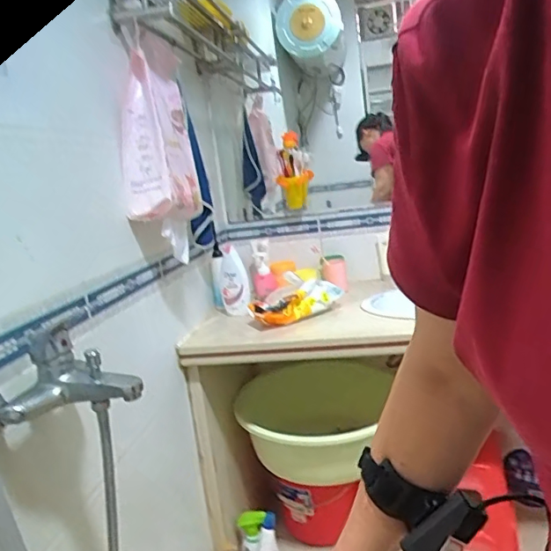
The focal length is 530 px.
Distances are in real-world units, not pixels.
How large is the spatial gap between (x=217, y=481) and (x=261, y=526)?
0.165 m

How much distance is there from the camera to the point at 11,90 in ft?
2.476

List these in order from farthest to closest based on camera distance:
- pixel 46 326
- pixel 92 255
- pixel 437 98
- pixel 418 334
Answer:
pixel 92 255 > pixel 46 326 > pixel 418 334 > pixel 437 98

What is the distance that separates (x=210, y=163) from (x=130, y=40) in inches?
20.20

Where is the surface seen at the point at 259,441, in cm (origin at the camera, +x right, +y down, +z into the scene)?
(-4.3, 43.6, 138.1)

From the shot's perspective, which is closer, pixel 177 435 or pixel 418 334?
pixel 418 334

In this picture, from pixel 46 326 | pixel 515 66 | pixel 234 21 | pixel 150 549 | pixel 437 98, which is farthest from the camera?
pixel 234 21

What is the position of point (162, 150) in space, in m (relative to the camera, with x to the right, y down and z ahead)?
(-0.223, -0.247, 1.035)

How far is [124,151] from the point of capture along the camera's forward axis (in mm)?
1028

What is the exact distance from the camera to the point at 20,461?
0.676m

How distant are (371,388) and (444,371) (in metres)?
1.181

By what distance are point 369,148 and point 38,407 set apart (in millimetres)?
2255

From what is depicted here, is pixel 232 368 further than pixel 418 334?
Yes

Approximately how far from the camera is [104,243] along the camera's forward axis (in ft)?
3.448

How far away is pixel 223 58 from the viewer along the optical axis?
1.476 m

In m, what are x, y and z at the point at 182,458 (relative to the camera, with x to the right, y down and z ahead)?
(-0.251, 0.494, 1.420)

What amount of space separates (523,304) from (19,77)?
2.701 ft

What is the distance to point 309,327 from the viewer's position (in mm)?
1288

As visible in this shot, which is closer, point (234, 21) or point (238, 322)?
point (238, 322)

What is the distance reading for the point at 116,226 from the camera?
1121 mm

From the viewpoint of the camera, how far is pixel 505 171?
0.756 feet

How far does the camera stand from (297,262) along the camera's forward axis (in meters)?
1.529

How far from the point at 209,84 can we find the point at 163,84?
1.611ft
